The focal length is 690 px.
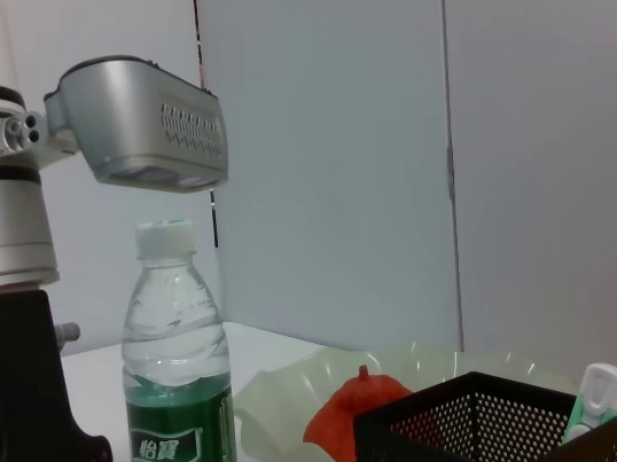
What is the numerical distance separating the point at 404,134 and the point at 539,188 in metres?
0.149

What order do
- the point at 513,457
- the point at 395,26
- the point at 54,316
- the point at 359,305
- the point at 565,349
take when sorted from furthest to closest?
1. the point at 54,316
2. the point at 359,305
3. the point at 395,26
4. the point at 565,349
5. the point at 513,457

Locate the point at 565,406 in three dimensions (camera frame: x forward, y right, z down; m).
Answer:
(0.267, 0.097, 0.066)

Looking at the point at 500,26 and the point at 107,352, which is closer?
the point at 500,26

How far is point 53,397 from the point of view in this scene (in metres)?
0.258

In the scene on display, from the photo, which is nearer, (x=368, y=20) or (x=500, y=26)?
(x=500, y=26)

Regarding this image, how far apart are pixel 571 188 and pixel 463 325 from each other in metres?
0.164

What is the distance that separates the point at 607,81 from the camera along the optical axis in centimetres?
50.0

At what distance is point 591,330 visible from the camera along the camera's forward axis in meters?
0.535

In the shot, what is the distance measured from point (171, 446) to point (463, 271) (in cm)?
33.6

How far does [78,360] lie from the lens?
79.6 cm

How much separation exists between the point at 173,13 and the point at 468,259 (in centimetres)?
52.1

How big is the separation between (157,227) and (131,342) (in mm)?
65

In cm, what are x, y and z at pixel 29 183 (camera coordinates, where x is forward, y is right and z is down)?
(26.1, -10.5, -1.8)

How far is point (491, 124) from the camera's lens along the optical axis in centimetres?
57.8

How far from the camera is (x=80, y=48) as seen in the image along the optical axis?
2.728ft

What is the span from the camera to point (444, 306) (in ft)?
2.116

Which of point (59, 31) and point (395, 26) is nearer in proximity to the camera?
point (395, 26)

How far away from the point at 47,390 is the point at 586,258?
0.412 m

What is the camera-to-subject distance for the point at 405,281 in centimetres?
67.8

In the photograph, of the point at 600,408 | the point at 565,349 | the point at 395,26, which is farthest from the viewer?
the point at 395,26

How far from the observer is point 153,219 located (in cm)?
89.2

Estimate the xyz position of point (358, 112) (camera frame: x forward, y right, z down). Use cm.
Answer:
(69.7, 5.0, -11.9)
